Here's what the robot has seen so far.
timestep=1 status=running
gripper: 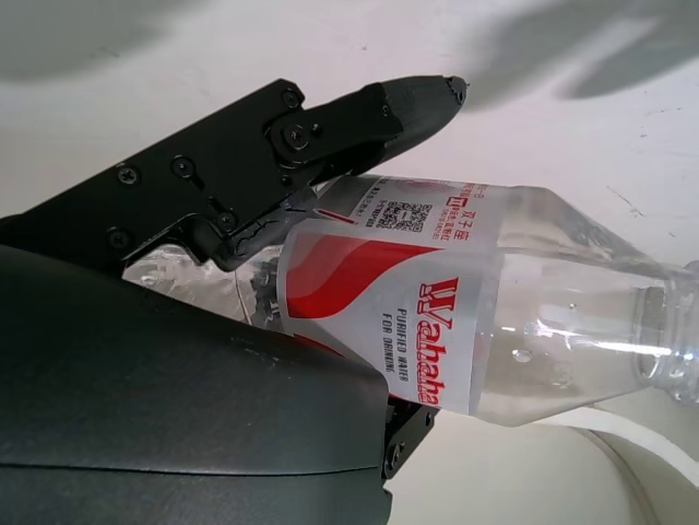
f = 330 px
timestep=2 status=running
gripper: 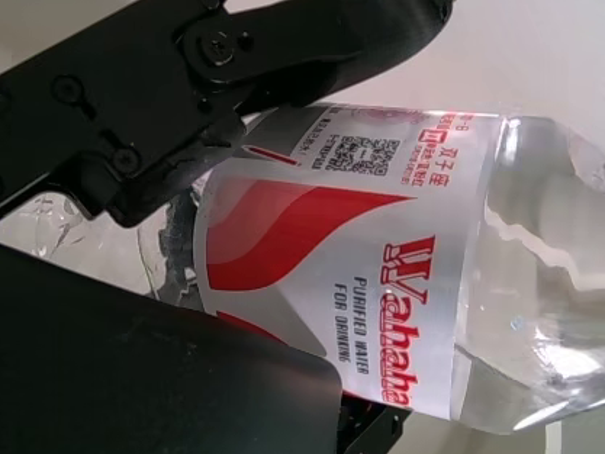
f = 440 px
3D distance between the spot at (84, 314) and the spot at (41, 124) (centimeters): 3.2
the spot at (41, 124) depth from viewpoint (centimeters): 6.5
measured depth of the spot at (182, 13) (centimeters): 7.8
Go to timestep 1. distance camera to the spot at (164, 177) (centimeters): 6.9
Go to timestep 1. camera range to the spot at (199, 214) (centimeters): 7.1
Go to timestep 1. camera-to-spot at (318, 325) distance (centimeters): 9.2
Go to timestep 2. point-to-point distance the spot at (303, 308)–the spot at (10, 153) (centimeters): 5.9
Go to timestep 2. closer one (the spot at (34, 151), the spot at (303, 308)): spot at (34, 151)
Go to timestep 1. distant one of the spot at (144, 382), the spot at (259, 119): spot at (259, 119)
